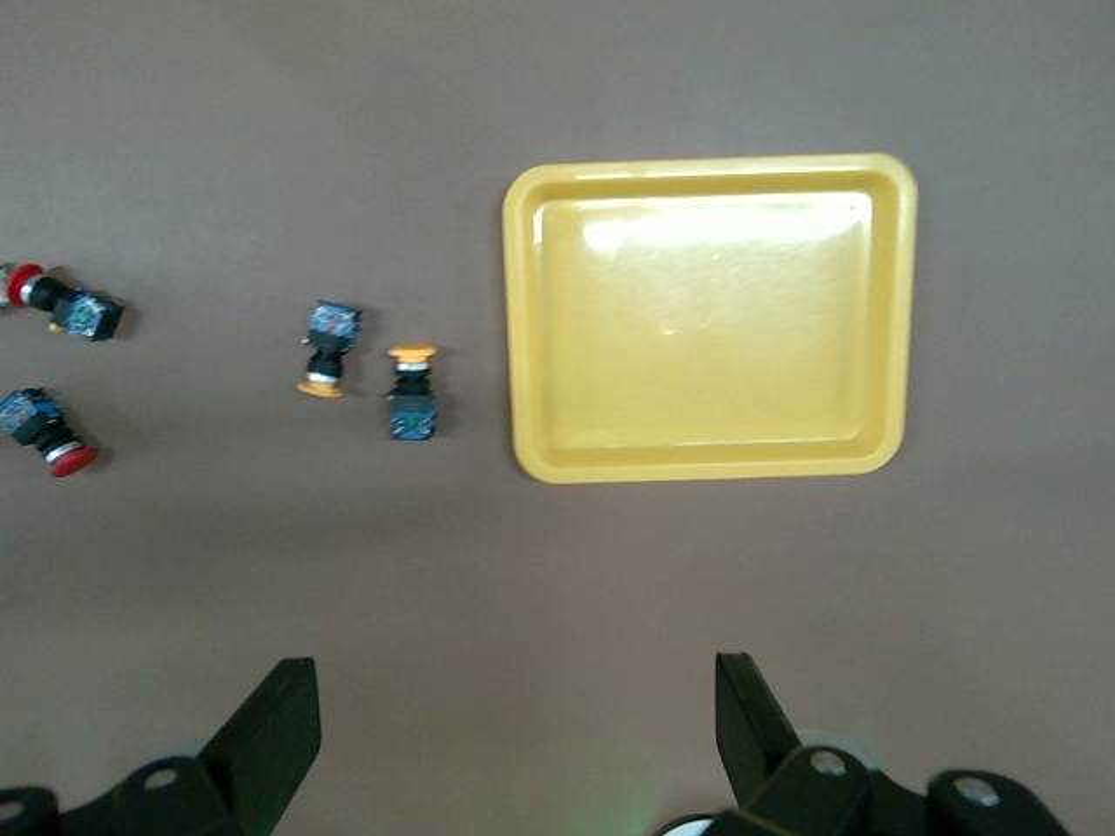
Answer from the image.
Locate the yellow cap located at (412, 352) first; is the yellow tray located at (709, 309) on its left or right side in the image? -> Right
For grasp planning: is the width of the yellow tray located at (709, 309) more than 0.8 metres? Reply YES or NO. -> NO
